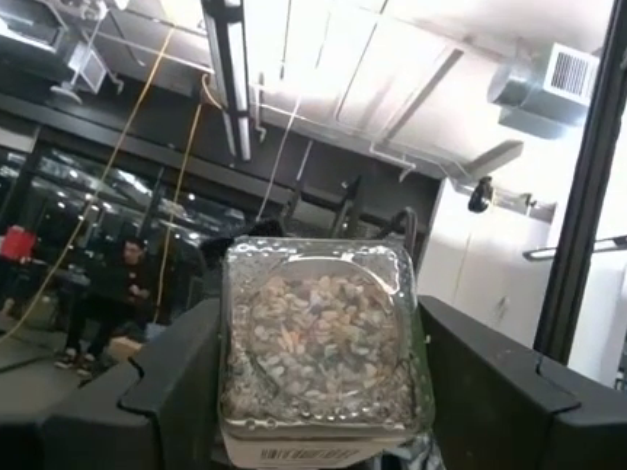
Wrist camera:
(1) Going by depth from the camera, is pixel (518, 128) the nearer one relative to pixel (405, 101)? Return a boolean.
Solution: True
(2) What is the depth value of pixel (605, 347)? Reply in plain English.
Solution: The camera is 3.69m from pixel (605, 347).
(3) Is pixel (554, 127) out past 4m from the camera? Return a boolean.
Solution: False
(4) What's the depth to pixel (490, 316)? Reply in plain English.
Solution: Maybe 4.27m.
